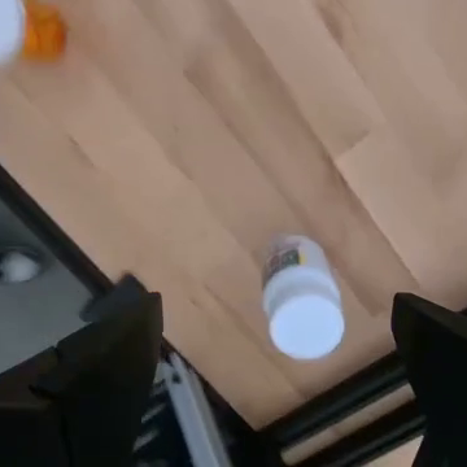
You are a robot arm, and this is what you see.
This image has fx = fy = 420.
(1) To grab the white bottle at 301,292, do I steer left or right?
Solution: right
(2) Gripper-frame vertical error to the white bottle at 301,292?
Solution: down by 2.4 inches
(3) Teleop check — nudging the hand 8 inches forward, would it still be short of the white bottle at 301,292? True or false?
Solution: false
